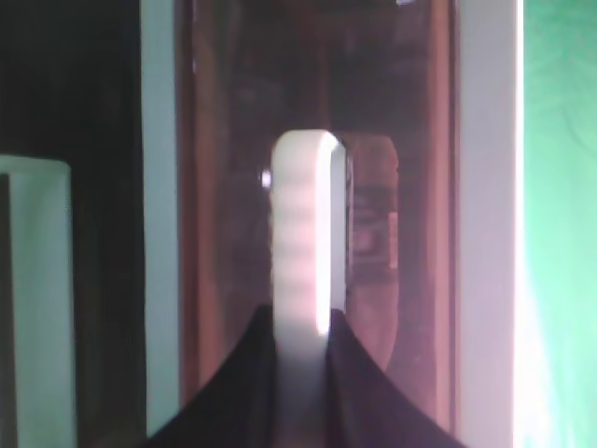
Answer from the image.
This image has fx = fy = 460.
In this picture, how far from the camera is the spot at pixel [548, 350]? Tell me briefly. Maybe 32.9 cm.
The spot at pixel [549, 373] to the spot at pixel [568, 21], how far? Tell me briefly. ~25.3 cm
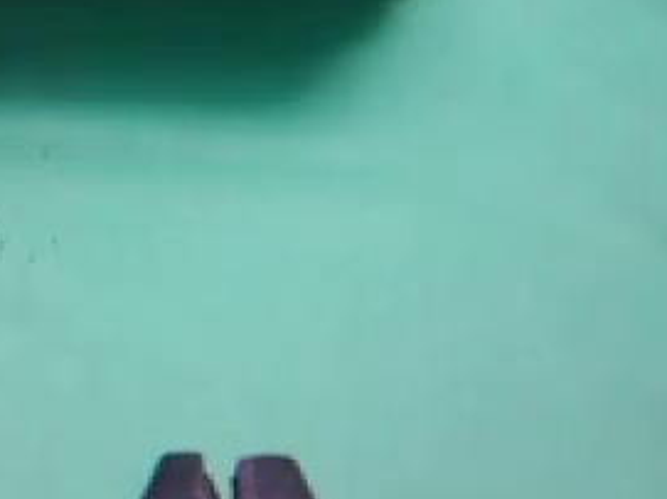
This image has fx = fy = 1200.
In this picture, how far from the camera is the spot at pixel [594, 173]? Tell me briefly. Maybe 38.4 cm.
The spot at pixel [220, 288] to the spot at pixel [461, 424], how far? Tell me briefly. ~7.9 cm
